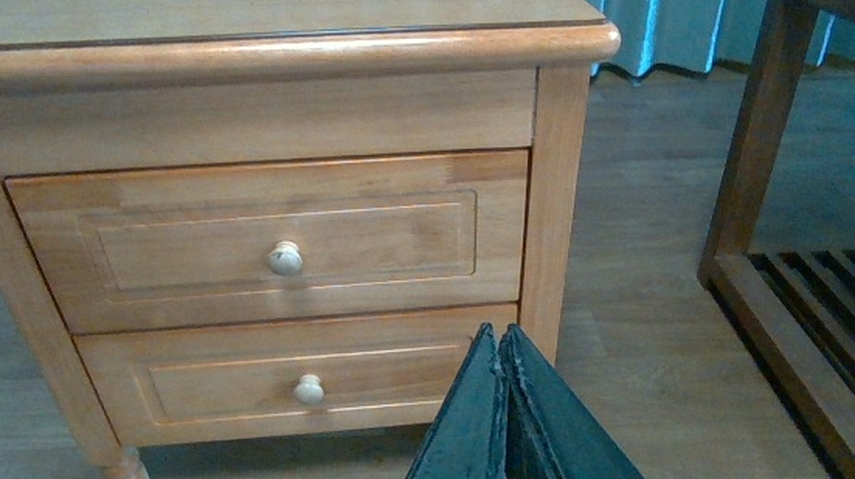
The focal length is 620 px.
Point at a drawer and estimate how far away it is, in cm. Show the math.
Pixel: (162, 247)
Endpoints: (36, 256), (522, 227)
Span in pixels = √((522 − 36)² + (256 − 227)²) = 487 px
Real span ≈ 36.8 cm
Distance = focal length × real span ÷ span in pixels = 620 × 36.8 ÷ 487 = 46.9 cm
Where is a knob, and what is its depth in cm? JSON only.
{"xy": [286, 258], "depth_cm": 45.7}
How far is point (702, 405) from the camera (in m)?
0.742
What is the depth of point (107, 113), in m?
0.406
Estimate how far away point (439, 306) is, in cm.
52.3
